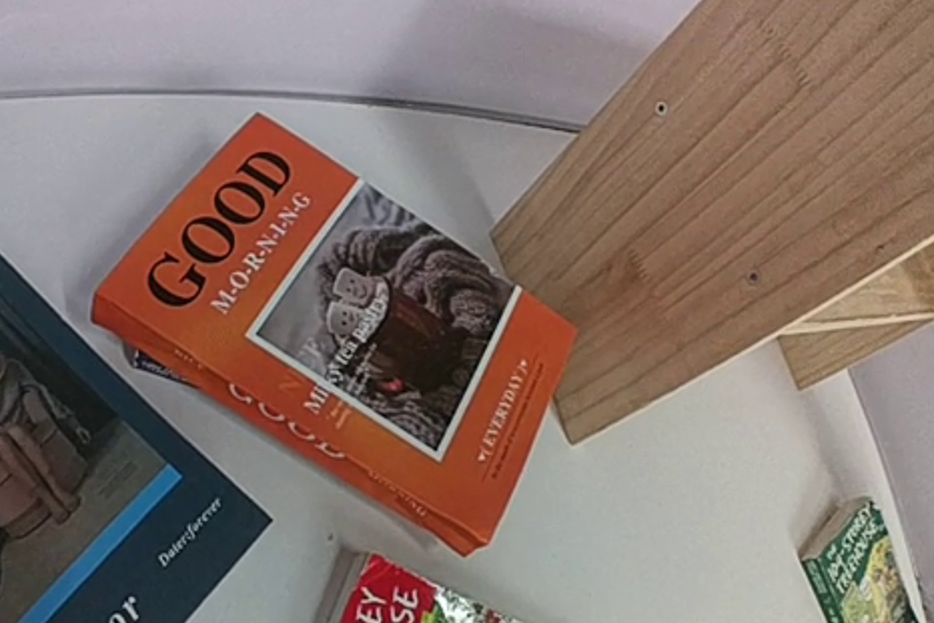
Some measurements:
If I flick the orange GOOD book seen at column 303, row 299 sideways toward whichever left-or-right border of the image is farthest, does it go right or left?
=> right
If the blue Humor book seen at column 31, row 511 were pushed sideways until it fit snugly against the orange GOOD book seen at column 303, row 299, which way would it travel in the photo, right or left?
=> right
If each object's y is its pixel distance from the top edge of the image, which is nearer zero, the orange GOOD book seen at column 303, row 299 or the blue Humor book seen at column 31, row 511?
=> the orange GOOD book
